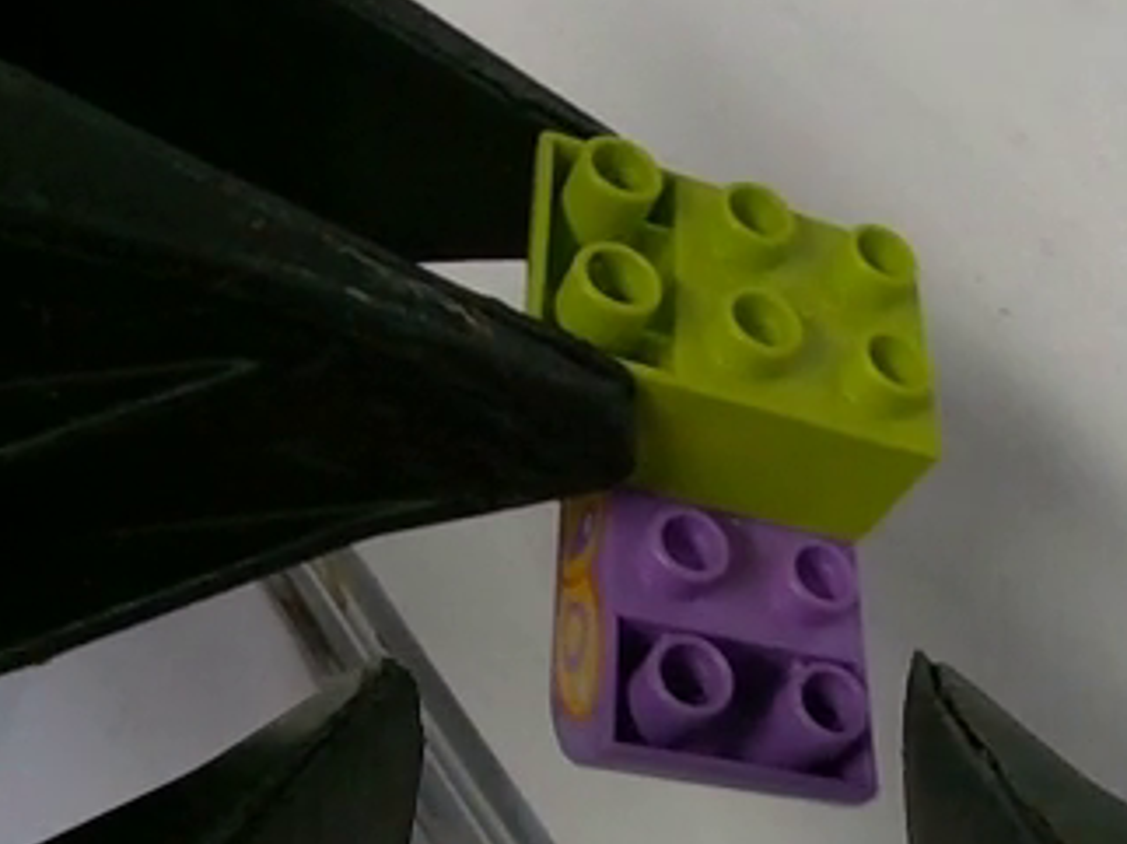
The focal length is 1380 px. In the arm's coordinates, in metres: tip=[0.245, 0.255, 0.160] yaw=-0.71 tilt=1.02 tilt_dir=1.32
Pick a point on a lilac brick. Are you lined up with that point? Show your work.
Lilac brick: at (705, 625)
Where the gripper would land, going straight down: (660, 691)
Offset right in the picture ~ 0.007 m
Offset up in the picture ~ 0.007 m
Picture right, in the arm's axes = (cos(yaw), sin(yaw)) = (cos(-0.71), sin(-0.71)) = (0.758, -0.652)
Picture up, in the arm's axes = (-sin(yaw), cos(yaw)) = (0.652, 0.758)
Move = offset right * picture right + offset up * picture up = 0.007 * (0.758, -0.652) + 0.007 * (0.652, 0.758) = (0.010, 0.001) m
Target = tip + move = (0.245, 0.255) + (0.010, 0.001) = (0.255, 0.256) m
Length of the move = sqrt(0.010**2 + 0.001**2) = 0.010 m
Lined up (within 0.02 m)? 0.010 < 0.02, so yes
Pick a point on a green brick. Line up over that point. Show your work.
Green brick: at (768, 334)
Where the gripper would land, going straight down: (660, 691)
Offset right in the picture ~ 0.010 m
Offset up in the picture ~ 0.039 m
Picture right, in the arm's axes = (cos(yaw), sin(yaw)) = (cos(-0.71), sin(-0.71)) = (0.758, -0.652)
Picture up, in the arm's axes = (-sin(yaw), cos(yaw)) = (0.652, 0.758)
Move = offset right * picture right + offset up * picture up = 0.010 * (0.758, -0.652) + 0.039 * (0.652, 0.758) = (0.033, 0.023) m
Target = tip + move = (0.245, 0.255) + (0.033, 0.023) = (0.278, 0.278) m
Length of the move = sqrt(0.033**2 + 0.023**2) = 0.040 m
Lined up already (within 0.02 m)? 0.040 >= 0.02, so no
